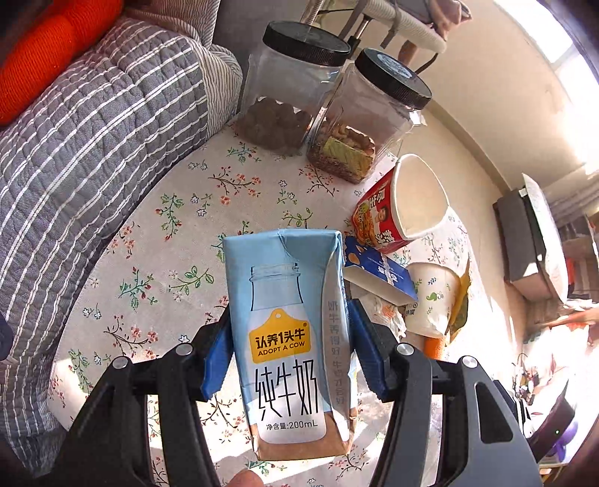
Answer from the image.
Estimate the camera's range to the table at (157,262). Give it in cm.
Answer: Looks like 19.2 centimetres.
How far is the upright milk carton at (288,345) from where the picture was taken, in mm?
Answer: 86 millimetres.
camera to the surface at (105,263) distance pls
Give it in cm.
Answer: Approximately 17.1 centimetres.
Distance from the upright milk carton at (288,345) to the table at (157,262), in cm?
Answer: Looks like 16.9 centimetres.
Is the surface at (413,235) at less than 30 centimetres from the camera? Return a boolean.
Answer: True
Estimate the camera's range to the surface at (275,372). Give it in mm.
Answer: The camera is 82 millimetres from the surface at (275,372).
